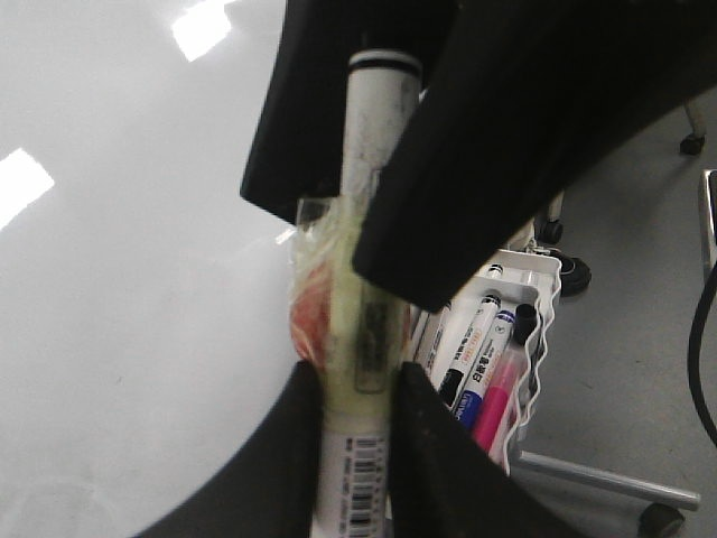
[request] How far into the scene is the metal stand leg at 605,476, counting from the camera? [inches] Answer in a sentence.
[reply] Along the camera's viewing axis, the metal stand leg at 605,476 is 39.5 in out.
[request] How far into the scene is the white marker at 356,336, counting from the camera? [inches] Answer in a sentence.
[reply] Along the camera's viewing axis, the white marker at 356,336 is 4.0 in out.
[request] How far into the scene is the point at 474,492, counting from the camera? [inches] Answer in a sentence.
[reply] Along the camera's viewing axis, the point at 474,492 is 2.8 in out.
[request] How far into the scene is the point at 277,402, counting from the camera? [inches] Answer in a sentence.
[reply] Along the camera's viewing axis, the point at 277,402 is 3.7 in out.
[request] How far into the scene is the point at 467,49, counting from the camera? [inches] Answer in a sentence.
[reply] Along the camera's viewing axis, the point at 467,49 is 2.7 in out.
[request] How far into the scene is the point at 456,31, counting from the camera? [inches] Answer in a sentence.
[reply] Along the camera's viewing axis, the point at 456,31 is 2.8 in out.
